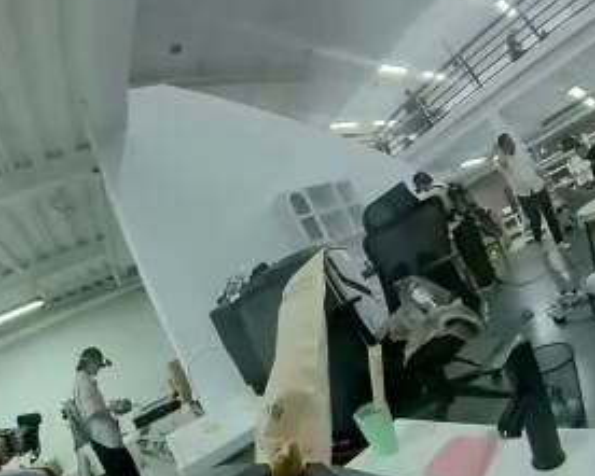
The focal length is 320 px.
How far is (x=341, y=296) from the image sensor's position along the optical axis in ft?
5.522

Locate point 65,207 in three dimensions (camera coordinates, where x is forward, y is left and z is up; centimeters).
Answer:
(282.3, 223.5, 37.0)

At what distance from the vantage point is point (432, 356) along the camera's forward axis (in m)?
1.122

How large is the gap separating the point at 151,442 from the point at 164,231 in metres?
1.343

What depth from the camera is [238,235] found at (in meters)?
2.814

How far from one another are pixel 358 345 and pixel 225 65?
6.200m

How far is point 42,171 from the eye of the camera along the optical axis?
2.120 meters

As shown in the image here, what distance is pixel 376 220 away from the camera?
1.786 meters

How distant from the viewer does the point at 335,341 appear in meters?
1.545

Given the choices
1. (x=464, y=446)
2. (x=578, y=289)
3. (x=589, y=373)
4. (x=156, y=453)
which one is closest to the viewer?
(x=464, y=446)

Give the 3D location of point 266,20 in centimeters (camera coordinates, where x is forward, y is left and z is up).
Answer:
(548.2, 53.8, 390.2)

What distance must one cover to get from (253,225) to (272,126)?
4.971ft

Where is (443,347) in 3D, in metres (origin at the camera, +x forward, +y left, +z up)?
(1.114, -0.552, -0.398)

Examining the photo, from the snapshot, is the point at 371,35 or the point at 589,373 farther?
the point at 371,35

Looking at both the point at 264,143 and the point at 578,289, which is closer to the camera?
the point at 578,289

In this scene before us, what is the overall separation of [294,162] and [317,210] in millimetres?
671

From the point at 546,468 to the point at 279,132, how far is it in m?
3.908

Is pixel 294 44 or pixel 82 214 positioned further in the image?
pixel 294 44

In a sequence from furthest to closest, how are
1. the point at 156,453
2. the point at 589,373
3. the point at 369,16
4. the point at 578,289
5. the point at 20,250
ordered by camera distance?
the point at 369,16 → the point at 20,250 → the point at 578,289 → the point at 156,453 → the point at 589,373

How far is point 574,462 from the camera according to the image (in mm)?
271

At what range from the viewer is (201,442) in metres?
1.182

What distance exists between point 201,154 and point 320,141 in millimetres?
1569

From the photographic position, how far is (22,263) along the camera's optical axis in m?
3.121
